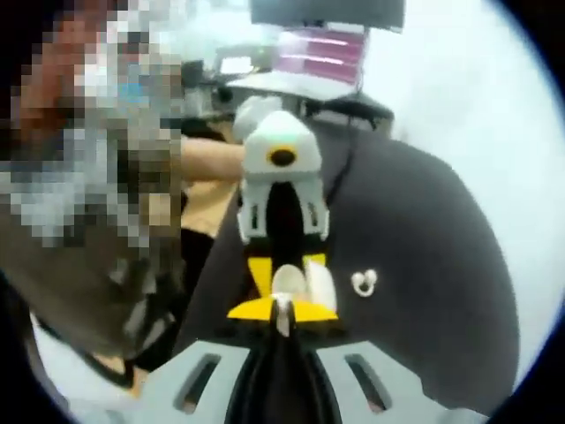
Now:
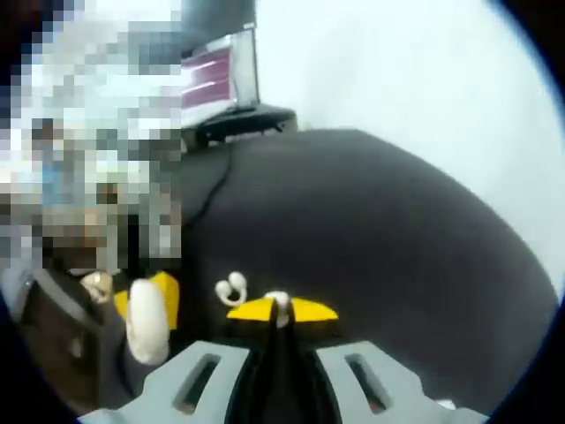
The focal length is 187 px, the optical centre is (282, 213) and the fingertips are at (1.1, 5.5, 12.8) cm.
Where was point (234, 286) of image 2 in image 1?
[367, 280]
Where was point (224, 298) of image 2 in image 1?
[357, 288]
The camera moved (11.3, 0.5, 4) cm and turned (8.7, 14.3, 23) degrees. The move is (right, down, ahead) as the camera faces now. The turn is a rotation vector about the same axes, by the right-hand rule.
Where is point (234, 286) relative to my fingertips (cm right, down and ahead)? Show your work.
In image 1: (367, 280)
Lens distortion: too large to triangulate
Estimated depth ≈ 14.4 cm
Right of the camera ≈ -4.0 cm
Down from the camera ≈ 6.1 cm
Offset = (right, down, depth) - fingertips = (-4.0, 6.1, 14.4) - (1.1, 5.5, 12.8) = (-5.1, 0.6, 1.6) cm
Would the fingertips close on that exact spot? no
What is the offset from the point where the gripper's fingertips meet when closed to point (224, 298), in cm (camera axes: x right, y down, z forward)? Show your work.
In image 1: (357, 288)
Lens distortion: too large to triangulate
Estimated depth ≈ 14.1 cm
Right of the camera ≈ -4.9 cm
Down from the camera ≈ 7.2 cm
Offset = (right, down, depth) - fingertips = (-4.9, 7.2, 14.1) - (1.1, 5.5, 12.8) = (-6.0, 1.7, 1.3) cm
Would the fingertips close on that exact spot? no
